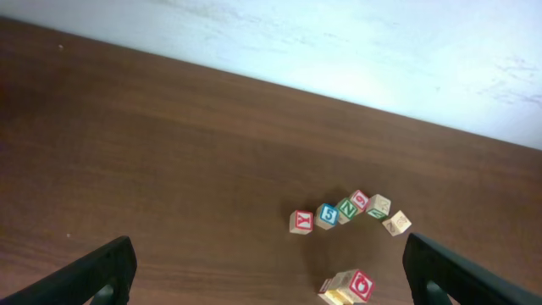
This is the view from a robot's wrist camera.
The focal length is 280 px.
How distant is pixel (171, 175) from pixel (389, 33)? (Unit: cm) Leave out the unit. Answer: 45.4
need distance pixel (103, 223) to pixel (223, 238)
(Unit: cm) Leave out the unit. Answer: 17.6
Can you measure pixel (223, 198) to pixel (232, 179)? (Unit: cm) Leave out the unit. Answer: 3.9
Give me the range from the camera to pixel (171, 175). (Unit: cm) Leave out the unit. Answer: 45.8
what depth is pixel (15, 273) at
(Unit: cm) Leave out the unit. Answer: 34.9
